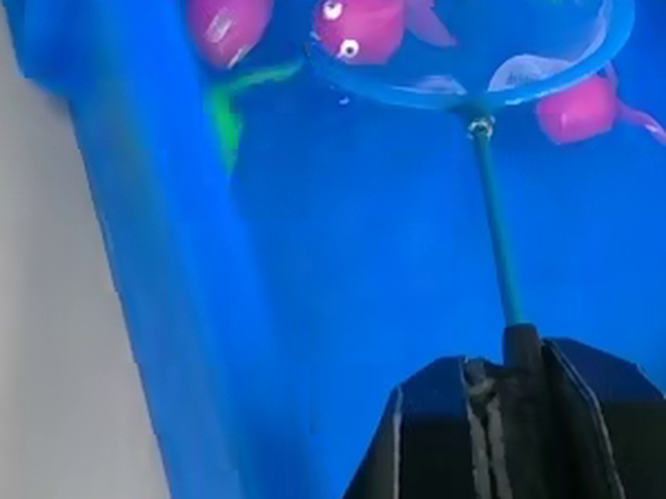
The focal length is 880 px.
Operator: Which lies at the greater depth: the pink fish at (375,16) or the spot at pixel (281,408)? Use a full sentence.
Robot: Comparing the pink fish at (375,16) with the spot at pixel (281,408), the object at greater depth is the pink fish at (375,16).
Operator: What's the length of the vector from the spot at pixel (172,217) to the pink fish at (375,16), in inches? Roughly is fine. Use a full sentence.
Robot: The distance of the spot at pixel (172,217) from the pink fish at (375,16) is about 4 in.
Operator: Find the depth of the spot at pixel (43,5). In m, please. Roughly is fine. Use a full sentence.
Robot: Seen from the camera, the spot at pixel (43,5) lies at a depth of 0.17 m.
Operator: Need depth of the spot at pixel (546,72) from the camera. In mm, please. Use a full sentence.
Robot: The spot at pixel (546,72) sits 185 mm from the camera.
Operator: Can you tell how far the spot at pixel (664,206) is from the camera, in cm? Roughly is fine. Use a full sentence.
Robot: Relative to the camera, the spot at pixel (664,206) sits at a depth of 24 cm.
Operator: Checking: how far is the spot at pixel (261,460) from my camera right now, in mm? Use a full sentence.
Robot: Relative to the camera, the spot at pixel (261,460) sits at a depth of 113 mm.
